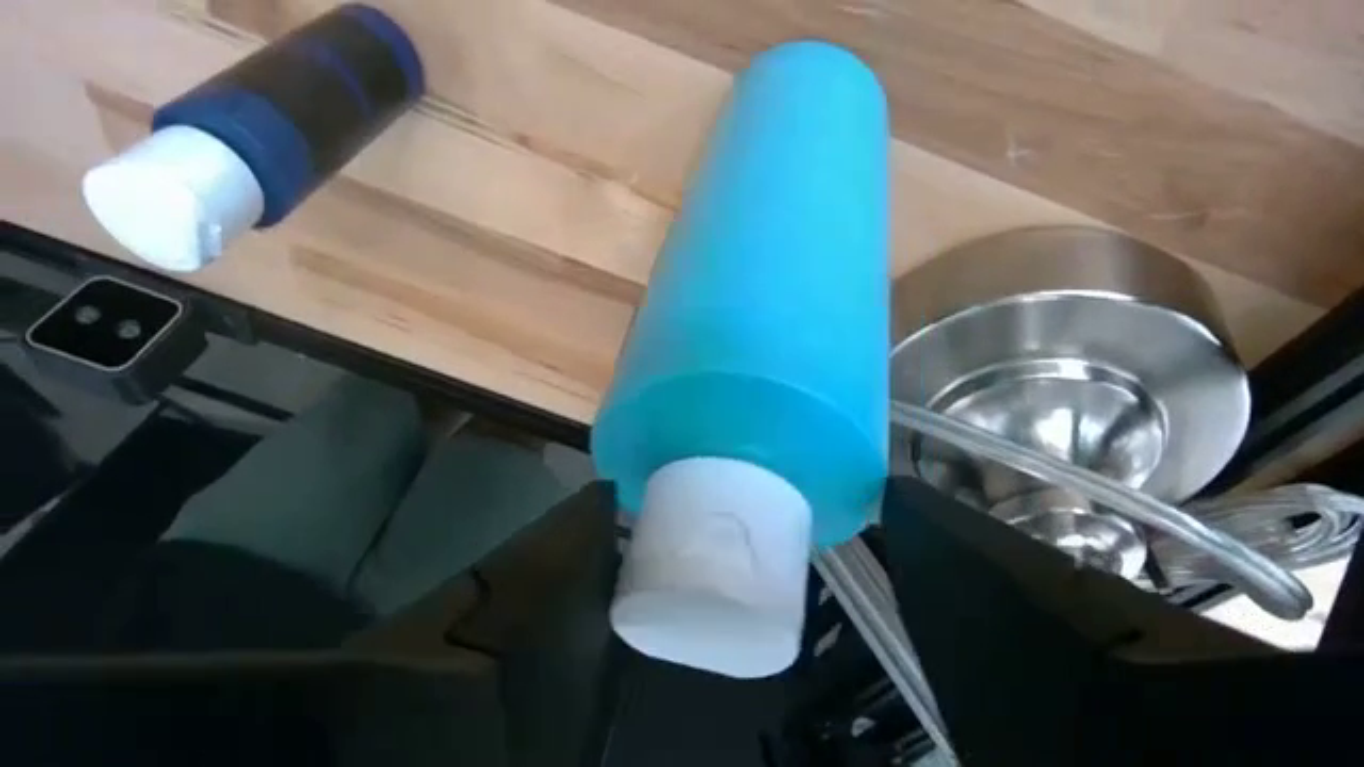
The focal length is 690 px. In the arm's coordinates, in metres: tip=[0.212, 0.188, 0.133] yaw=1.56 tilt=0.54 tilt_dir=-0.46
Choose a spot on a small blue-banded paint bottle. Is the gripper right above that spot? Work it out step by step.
Small blue-banded paint bottle: at (271, 124)
Where the gripper would land: (763, 500)
Offset right in the image ≈ -0.133 m
Offset up in the image ≈ 0.013 m
Image right, in the arm's axes = (cos(yaw), sin(yaw)) = (cos(1.56), sin(1.56)) = (0.011, 1.000)
Image up, in the arm's axes = (-sin(yaw), cos(yaw)) = (-1.000, 0.011)
Move = offset right × image right + offset up × image up = -0.133 × (0.011, 1.000) + 0.013 × (-1.000, 0.011) = (-0.014, -0.133) m
New position = tip + move = (0.212, 0.188) + (-0.014, -0.133) = (0.198, 0.055) m
Length of the move = √((-0.014)² + (-0.133)²) = 0.134 m
Lined up (within 0.02 m)? 0.134 ≥ 0.02, so no
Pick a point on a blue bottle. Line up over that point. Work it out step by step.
Blue bottle: at (740, 433)
Where the gripper would land: (763, 500)
Offset right in the image ≈ -0.004 m
Offset up in the image ≈ 0.016 m
Image right, in the arm's axes = (cos(yaw), sin(yaw)) = (cos(1.56), sin(1.56)) = (0.011, 1.000)
Image up, in the arm's axes = (-sin(yaw), cos(yaw)) = (-1.000, 0.011)
Move = offset right × image right + offset up × image up = -0.004 × (0.011, 1.000) + 0.016 × (-1.000, 0.011) = (-0.016, -0.004) m
New position = tip + move = (0.212, 0.188) + (-0.016, -0.004) = (0.196, 0.184) m
Length of the move = √((-0.016)² + (-0.004)²) = 0.016 m
Already lined up (within 0.02 m)? 0.016 < 0.02, so yes
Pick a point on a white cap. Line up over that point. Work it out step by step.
White cap: at (708, 610)
Where the gripper would land: (763, 500)
Offset right in the image ≈ -0.003 m
Offset up in the image ≈ 0.011 m (measured in the arm's xy plane; from this camera angle, the point appears below the landing spot)
Image right, in the arm's axes = (cos(yaw), sin(yaw)) = (cos(1.56), sin(1.56)) = (0.011, 1.000)
Image up, in the arm's axes = (-sin(yaw), cos(yaw)) = (-1.000, 0.011)
Move = offset right × image right + offset up × image up = -0.003 × (0.011, 1.000) + 0.011 × (-1.000, 0.011) = (-0.011, -0.003) m
New position = tip + move = (0.212, 0.188) + (-0.011, -0.003) = (0.201, 0.185) m
Length of the move = √((-0.011)² + (-0.003)²) = 0.011 m
Already lined up (within 0.02 m)? 0.011 < 0.02, so yes
